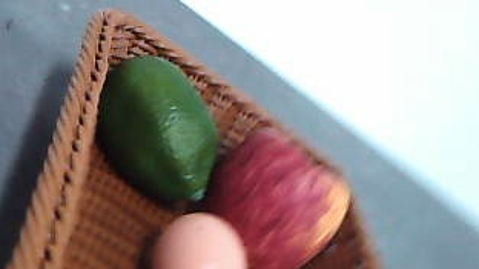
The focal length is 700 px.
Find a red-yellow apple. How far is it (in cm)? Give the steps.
Pixel: (284, 200)
Edge pixels: (217, 167), (325, 245)
Apparent size = √((325 − 217)² + (245 − 167)²) = 133 px
Actual size ≈ 7.0 cm
Depth = focal length × actual size ÷ apparent size = 700 × 7.0 ÷ 133 = 36.8 cm
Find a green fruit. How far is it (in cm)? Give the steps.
Pixel: (157, 125)
Edge pixels: (115, 169), (201, 96)
Apparent size = √((201 − 115)² + (169 − 96)²) = 113 px
Actual size ≈ 6.0 cm
Depth = focal length × actual size ÷ apparent size = 700 × 6.0 ÷ 113 = 37.2 cm
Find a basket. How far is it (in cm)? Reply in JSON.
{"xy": [66, 156], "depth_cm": 25.6}
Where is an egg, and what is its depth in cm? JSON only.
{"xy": [197, 262], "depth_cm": 30.2}
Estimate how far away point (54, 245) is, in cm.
21.9
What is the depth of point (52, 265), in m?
0.21
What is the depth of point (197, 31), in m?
0.69
